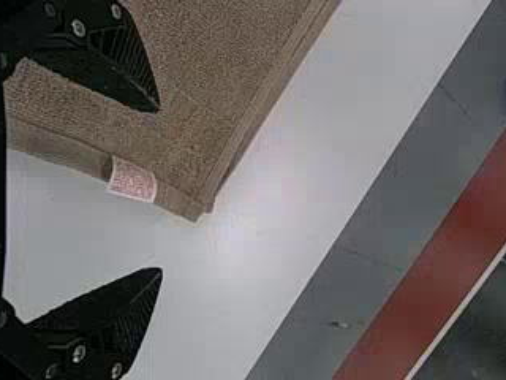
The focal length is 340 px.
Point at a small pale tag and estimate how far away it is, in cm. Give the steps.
Location: (133, 182)
Opposite edges: (111, 175), (156, 186)
Size in pixels = √((156 - 111)² + (186 - 175)²) = 46 px
True size ≈ 2.5 cm
Depth = focal length · true size / size in pixels = 340 · 2.5 / 46 = 18.5 cm
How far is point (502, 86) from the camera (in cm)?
163.2
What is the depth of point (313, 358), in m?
1.87
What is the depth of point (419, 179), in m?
1.64
